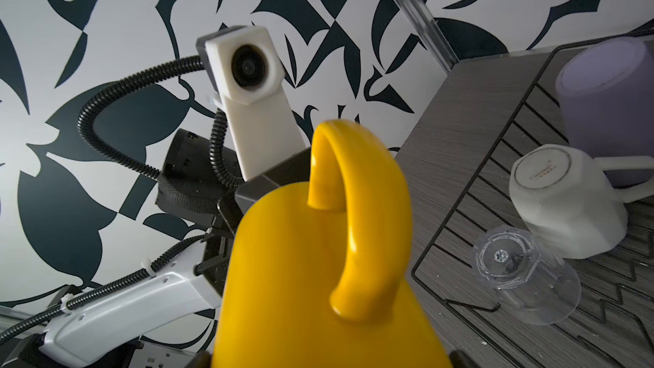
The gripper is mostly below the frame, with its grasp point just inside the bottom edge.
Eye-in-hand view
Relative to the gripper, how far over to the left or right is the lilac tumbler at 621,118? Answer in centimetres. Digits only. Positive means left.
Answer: -25.5
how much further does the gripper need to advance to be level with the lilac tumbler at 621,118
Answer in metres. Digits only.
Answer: 0.185
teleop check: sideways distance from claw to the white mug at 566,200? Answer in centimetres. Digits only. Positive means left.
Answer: -20.6
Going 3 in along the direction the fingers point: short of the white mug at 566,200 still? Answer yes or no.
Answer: Yes.
